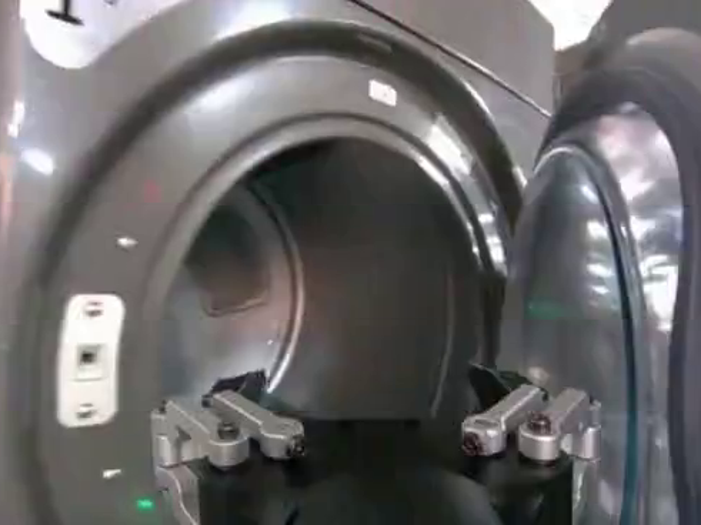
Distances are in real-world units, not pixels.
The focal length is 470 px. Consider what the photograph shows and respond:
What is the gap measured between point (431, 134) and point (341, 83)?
13.2 centimetres

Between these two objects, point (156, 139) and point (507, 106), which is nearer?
point (156, 139)

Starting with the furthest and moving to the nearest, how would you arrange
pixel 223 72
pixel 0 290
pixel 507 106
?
pixel 507 106 → pixel 223 72 → pixel 0 290

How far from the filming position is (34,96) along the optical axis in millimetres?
271

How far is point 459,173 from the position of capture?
1.796ft

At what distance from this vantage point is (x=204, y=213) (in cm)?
35.2

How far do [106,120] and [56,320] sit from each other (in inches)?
5.02

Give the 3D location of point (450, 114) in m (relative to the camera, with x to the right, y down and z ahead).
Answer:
(0.111, -0.164, 0.524)

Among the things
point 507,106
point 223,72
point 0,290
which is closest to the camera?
point 0,290

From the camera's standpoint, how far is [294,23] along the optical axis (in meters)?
0.377

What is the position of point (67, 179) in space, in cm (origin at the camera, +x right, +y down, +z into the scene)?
(-17.0, -5.0, 28.3)

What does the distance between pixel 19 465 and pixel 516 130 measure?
0.584 m

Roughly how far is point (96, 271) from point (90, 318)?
0.100 feet

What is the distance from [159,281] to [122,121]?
108 mm

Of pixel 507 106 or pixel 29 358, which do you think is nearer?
pixel 29 358

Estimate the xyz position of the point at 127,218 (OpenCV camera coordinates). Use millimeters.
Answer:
(-148, -29, 313)

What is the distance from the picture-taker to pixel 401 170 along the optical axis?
0.534 m

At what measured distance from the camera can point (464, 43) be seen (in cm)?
51.8

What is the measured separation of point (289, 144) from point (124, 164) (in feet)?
0.448

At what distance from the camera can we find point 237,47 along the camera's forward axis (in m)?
0.352

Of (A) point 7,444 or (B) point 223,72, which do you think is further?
(B) point 223,72

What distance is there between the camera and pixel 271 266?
1113 millimetres

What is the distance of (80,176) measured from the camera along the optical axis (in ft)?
0.945
